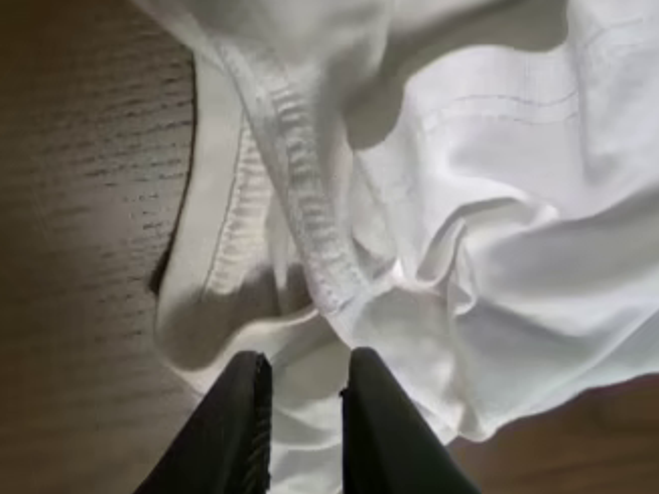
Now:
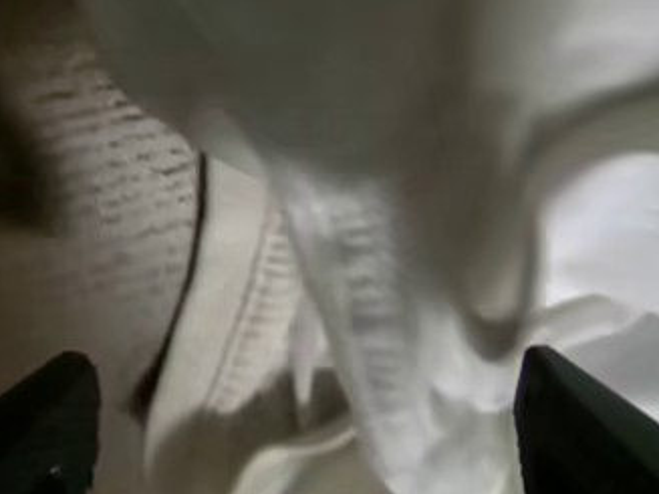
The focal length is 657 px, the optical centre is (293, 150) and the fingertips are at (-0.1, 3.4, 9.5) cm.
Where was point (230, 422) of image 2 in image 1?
[225, 302]
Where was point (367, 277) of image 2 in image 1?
[298, 144]
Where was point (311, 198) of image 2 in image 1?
[255, 83]
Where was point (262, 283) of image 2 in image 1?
[242, 180]
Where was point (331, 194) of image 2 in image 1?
[266, 77]
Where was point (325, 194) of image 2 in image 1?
[263, 78]
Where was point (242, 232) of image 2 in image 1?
[225, 136]
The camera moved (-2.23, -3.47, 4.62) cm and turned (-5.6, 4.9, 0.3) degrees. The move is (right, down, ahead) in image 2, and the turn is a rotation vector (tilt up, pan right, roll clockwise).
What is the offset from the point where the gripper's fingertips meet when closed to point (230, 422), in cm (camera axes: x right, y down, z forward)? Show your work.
Match in image 1: (225, 302)
Lens distortion: small
Corrected for the turn = (225, 302) rotated by (5.6, -4.9, -0.3) degrees = (170, 238)
Disparity in y = 238 − 422 = -184 px
Pixels from centre = 238 − 150 = 88 px
Depth = (focal length × move down − pixels from centre × move ahead) / disparity = (657 × (-3.47) − 88 × 4.62) / (-184) = (-2279.79 − 406.56) / (-184) = -2686.35 / (-184) = 14.6 cm
Right of the camera = (x − centre x) × depth / focal length = (230 − 293) × 14.6 / 657 = -1.4 cm
Down from the camera = (y − centre y) × depth / focal length = (422 − 150) × 14.6 / 657 = 6.0 cm
From the fingertips = (right, down, depth) − fingertips = (-1.4, 6.0, 14.6) − (-0.1, 3.4, 9.5) = (-1.3, 2.6, 5.1) cm
Between the fingers? no
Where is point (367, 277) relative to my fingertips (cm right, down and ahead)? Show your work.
Match in image 1: (298, 144)
Lens distortion: small
Corrected for the turn = (298, 144) rotated by (5.6, -4.9, -0.3) degrees = (241, 79)
Disparity in y = 79 − 277 = -198 px
Pixels from centre = 79 − 150 = -71 px
Depth = (focal length × move down − pixels from centre × move ahead) / disparity = (657 × (-3.47) − (-71) × 4.62) / (-198) = (-2279.79 − (-328.02)) / (-198) = -1951.77 / (-198) = 9.9 cm
Right of the camera = (x − centre x) × depth / focal length = (367 − 293) × 9.9 / 657 = 1.1 cm
Down from the camera = (y − centre y) × depth / focal length = (277 − 150) × 9.9 / 657 = 1.9 cm
From the fingertips = (right, down, depth) − fingertips = (1.1, 1.9, 9.9) − (-0.1, 3.4, 9.5) = (1.2, -1.5, 0.4) cm
Between the fingers? maybe
